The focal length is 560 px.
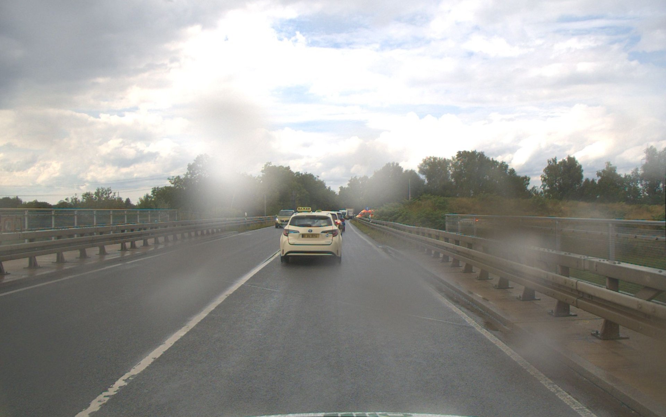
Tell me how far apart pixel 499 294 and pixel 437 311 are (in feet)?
5.33

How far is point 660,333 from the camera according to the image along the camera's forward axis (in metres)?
4.99

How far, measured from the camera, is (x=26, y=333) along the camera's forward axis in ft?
21.9

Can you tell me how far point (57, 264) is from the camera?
45.7ft

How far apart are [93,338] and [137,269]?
761cm

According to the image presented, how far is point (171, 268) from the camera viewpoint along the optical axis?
46.6 feet

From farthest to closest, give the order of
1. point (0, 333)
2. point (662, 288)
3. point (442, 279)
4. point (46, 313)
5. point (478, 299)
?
point (442, 279), point (478, 299), point (46, 313), point (0, 333), point (662, 288)

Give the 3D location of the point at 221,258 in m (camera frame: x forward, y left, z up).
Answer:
(17.87, 3.73, -1.60)

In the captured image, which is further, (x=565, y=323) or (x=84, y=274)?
(x=84, y=274)

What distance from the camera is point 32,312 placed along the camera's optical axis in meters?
8.03

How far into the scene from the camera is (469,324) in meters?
7.55

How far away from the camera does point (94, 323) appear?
289 inches

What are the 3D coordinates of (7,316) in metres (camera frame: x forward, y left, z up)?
(7.87, 4.65, -1.49)

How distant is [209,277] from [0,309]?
15.3 ft

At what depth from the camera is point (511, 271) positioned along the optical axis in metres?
9.15

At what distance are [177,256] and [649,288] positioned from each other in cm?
1482

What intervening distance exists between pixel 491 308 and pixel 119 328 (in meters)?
5.38

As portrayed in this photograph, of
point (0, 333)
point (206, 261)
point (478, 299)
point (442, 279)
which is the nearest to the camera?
point (0, 333)

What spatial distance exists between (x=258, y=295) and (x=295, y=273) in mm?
3344

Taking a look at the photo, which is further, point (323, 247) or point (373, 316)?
point (323, 247)

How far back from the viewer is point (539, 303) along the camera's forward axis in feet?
28.2

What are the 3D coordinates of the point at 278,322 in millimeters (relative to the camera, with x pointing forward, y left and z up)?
(7542, 816, -1504)

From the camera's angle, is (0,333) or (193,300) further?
(193,300)
